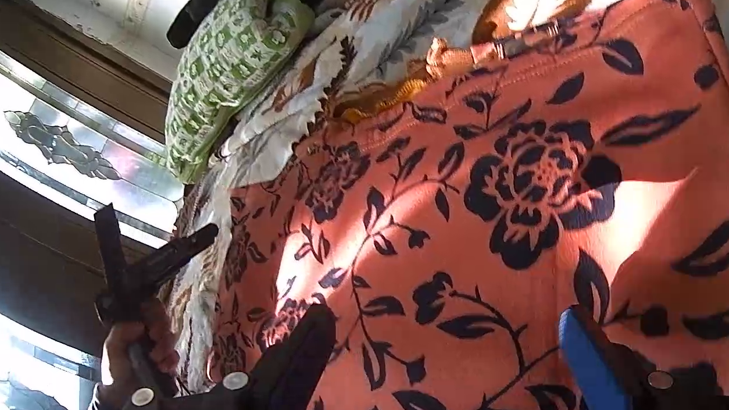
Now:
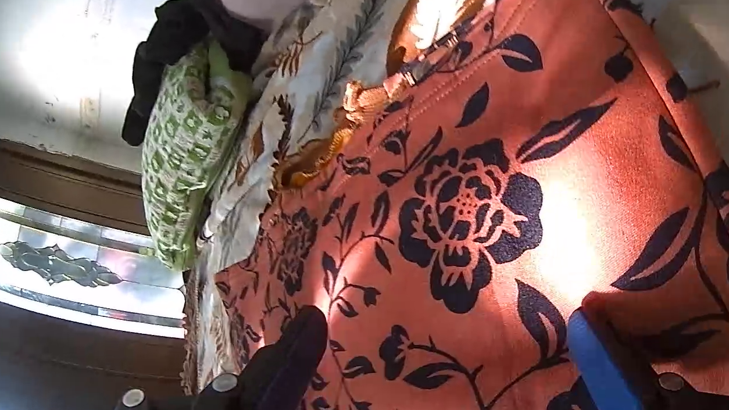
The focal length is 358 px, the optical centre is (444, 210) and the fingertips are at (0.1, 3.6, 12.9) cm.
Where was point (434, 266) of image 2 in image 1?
[499, 222]
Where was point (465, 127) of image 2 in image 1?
[555, 104]
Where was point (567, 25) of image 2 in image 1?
[670, 44]
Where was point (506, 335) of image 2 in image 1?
[557, 299]
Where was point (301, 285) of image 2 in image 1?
[335, 215]
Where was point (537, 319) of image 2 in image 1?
[588, 289]
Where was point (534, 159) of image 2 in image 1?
[618, 146]
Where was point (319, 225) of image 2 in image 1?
[372, 161]
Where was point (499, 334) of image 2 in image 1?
[551, 296]
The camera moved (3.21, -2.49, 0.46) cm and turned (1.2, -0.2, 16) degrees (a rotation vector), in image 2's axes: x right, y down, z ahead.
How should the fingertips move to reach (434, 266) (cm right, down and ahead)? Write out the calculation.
Same point in image 1: (499, 222)
Lens distortion: small
Corrected for the turn = (499, 222) rotated by (-1.2, 0.2, -16) degrees = (503, 214)
Disparity in x = 503 - 434 = 69 px
Pixels from centre = 503 - 444 = 59 px
Depth = (focal length * move right - pixels from centre * move ahead) / disparity = (358 * 3.21 - 59 * 0.46) / 69 = (1149.18 - 27.14) / 69 = 1122.04 / 69 = 16.3 cm
Right of the camera = (x - centre x) * depth / focal length = (434 - 444) * 16.3 / 358 = -0.5 cm
Down from the camera = (y - centre y) * depth / focal length = (266 - 210) * 16.3 / 358 = 2.5 cm
Offset = (right, down, depth) - fingertips = (-0.5, 2.5, 16.3) - (0.1, 3.6, 12.9) = (-0.6, -1.1, 3.4) cm
Is that point where the fingertips would close? no
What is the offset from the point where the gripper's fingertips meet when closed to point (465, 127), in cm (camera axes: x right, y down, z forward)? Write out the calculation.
Same point in image 1: (555, 104)
Lens distortion: too large to triangulate
Estimated depth ≈ 17.3 cm
Right of the camera = (x - centre x) * depth / focal length = (465 - 444) * 17.3 / 358 = 1.0 cm
Down from the camera = (y - centre y) * depth / focal length = (127 - 210) * 17.3 / 358 = -4.0 cm
Offset = (right, down, depth) - fingertips = (1.0, -4.0, 17.3) - (0.1, 3.6, 12.9) = (0.9, -7.6, 4.4) cm
Is that point where the fingertips would close? no
